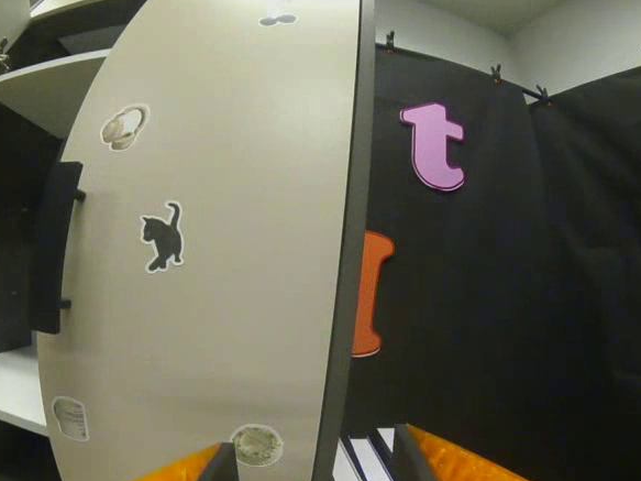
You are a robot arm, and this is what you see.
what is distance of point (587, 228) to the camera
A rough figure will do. 77 cm.
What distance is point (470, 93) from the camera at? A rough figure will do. 95 cm.
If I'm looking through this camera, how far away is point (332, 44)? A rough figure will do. 31 cm.
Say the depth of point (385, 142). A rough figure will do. 86 cm.
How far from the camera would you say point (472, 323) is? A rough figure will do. 79 cm.
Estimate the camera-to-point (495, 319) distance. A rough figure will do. 80 cm.
